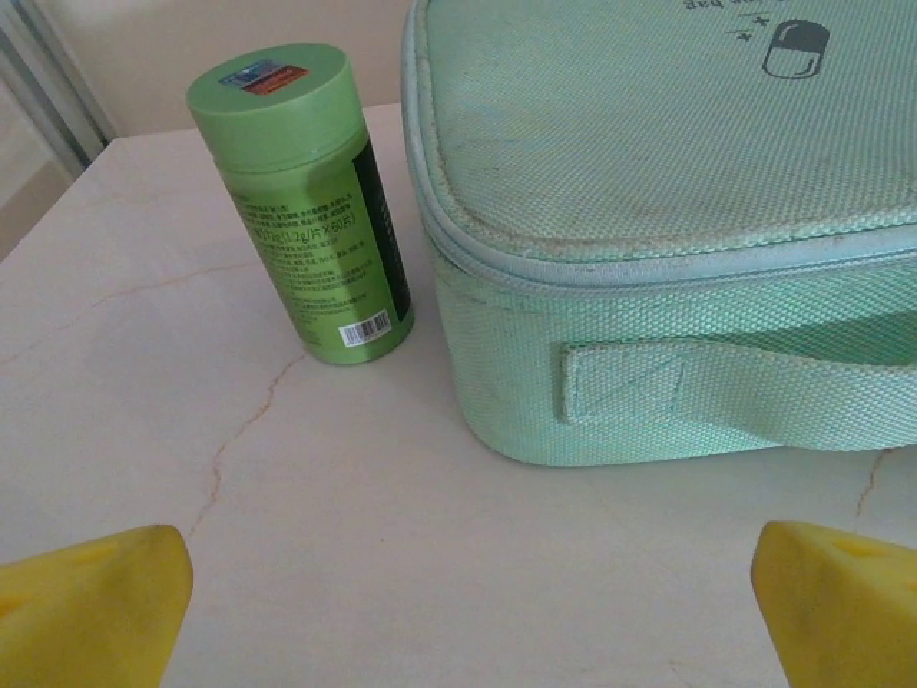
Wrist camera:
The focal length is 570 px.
(1) If the image were rotated by two quarter turns, would the mint-green zip case near (666, 187) sit on the right or left?
Solution: Left.
(2) Suppose you trimmed away the right half of the picture. Would most of the green cylindrical bottle near (278, 113) remain?
Solution: Yes.
(3) Measuring sideways from the mint-green zip case near (666, 187), which edge of the frame, left or right, could a ruler reach only in the longest distance?
Solution: Left.
